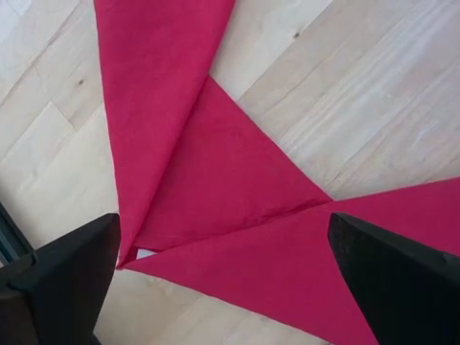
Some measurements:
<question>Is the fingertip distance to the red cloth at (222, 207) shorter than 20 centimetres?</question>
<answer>Yep.</answer>
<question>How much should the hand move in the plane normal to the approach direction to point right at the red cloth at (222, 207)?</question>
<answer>Right by 0.8 centimetres; down by 5.3 centimetres.</answer>
